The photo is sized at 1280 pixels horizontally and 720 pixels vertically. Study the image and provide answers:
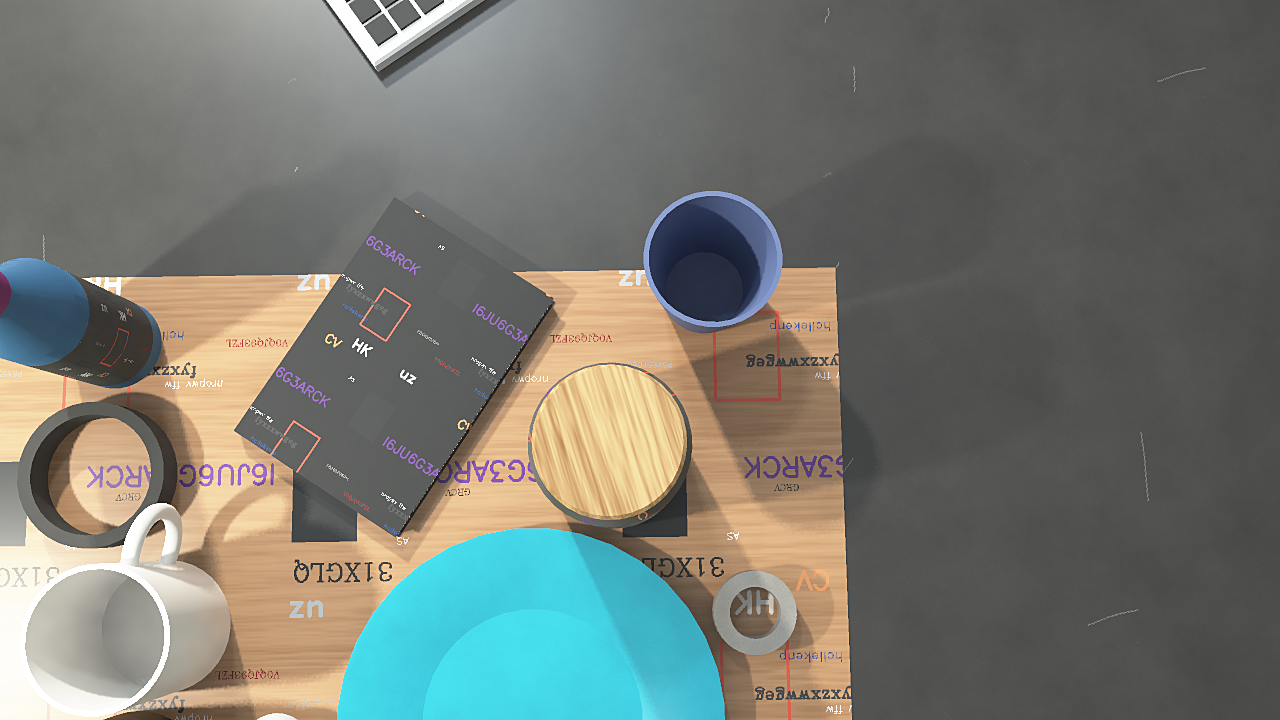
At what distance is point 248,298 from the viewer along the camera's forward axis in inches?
32.68

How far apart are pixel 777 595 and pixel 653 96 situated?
342mm

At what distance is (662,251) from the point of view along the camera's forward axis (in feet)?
2.56

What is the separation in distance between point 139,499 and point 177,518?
0.195ft

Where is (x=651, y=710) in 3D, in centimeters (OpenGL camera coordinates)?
(0.7, -22.0, -78.8)

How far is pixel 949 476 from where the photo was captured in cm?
81.6

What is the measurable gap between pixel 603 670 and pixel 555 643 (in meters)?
0.04

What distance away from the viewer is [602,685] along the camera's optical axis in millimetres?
792

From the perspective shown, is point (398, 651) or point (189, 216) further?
point (189, 216)

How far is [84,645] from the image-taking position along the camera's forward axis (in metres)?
0.77

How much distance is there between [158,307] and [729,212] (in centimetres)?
38.3

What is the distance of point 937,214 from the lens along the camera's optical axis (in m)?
0.84

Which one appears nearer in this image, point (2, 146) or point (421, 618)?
point (421, 618)

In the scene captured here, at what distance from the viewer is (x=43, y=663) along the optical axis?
71.2 centimetres

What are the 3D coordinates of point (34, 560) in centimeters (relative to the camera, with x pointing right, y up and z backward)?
(-38.9, -12.9, -80.6)

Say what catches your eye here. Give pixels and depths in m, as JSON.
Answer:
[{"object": "jar", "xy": [610, 445], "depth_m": 0.663}, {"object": "mug", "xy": [120, 627], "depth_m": 0.796}]

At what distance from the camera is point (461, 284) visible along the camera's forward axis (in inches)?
32.20
